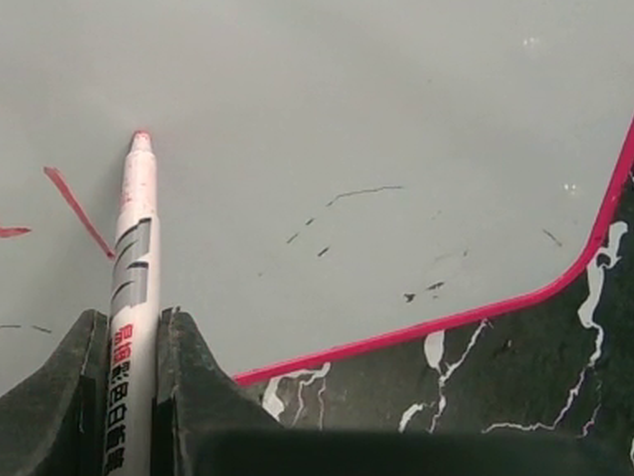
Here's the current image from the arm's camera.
1. From the camera, how far is point column 68, row 438?
A) 6.6 inches
B) 3.1 inches
C) 1.5 inches
B
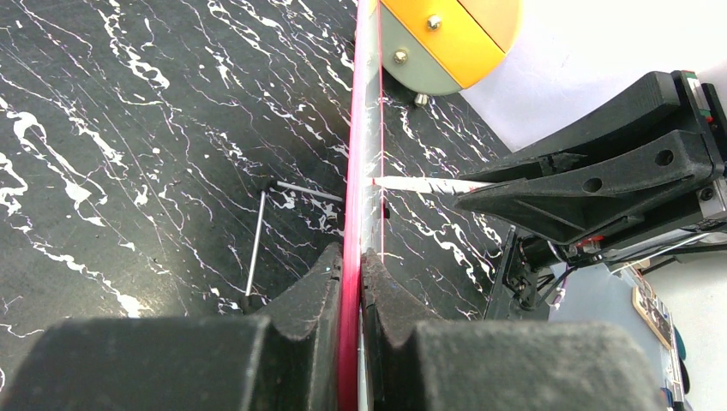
2. From the camera, how far is point column 329, row 393?
A) 6.6 inches
B) 1.5 inches
C) 0.7 inches
D) 3.1 inches
D
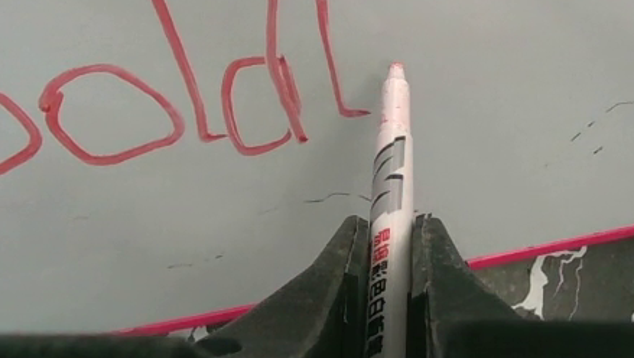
3. From the camera, how far is point column 241, row 189?
A) 15.0 inches
B) 8.7 inches
B
